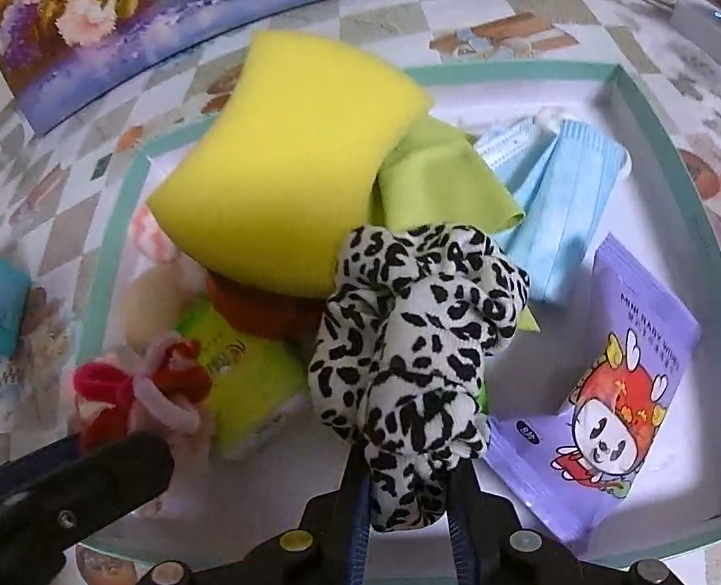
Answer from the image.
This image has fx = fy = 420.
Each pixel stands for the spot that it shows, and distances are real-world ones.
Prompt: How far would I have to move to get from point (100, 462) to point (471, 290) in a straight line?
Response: About 105mm, straight-line.

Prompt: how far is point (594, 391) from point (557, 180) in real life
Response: Roughly 89mm in a straight line.

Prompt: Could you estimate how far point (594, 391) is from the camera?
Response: It's roughly 105mm from the lens.

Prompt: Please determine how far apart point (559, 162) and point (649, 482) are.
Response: Best guess: 134mm.

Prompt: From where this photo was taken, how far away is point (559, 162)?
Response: It's roughly 155mm from the lens.

